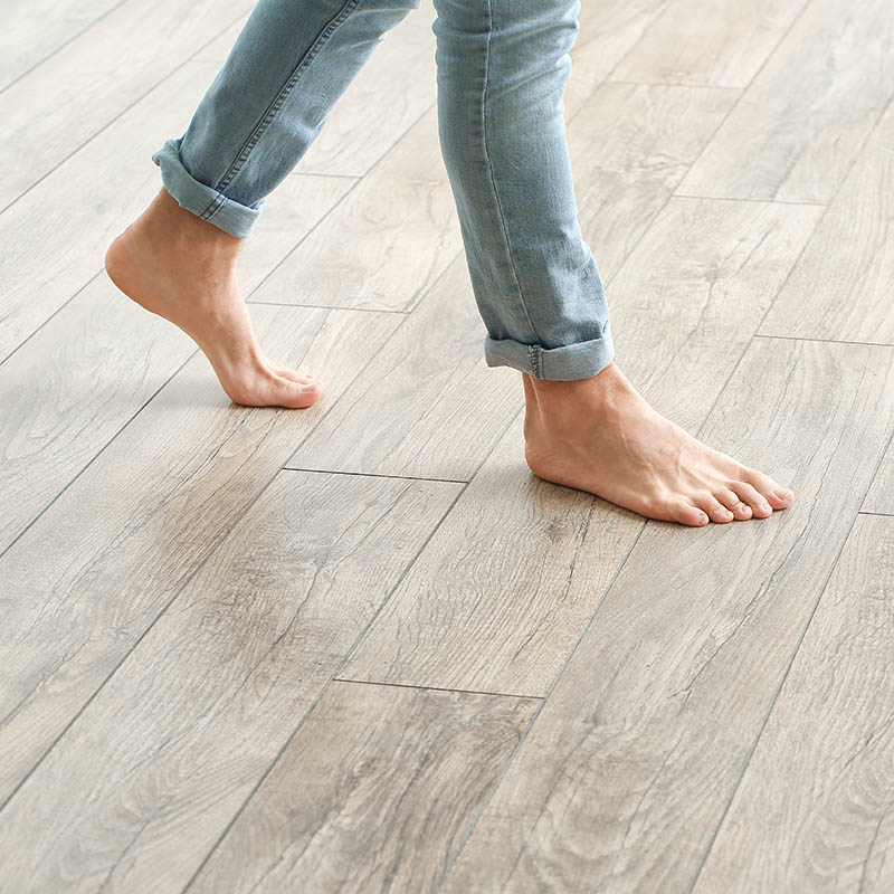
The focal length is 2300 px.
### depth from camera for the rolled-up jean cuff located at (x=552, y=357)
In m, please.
2.13 m

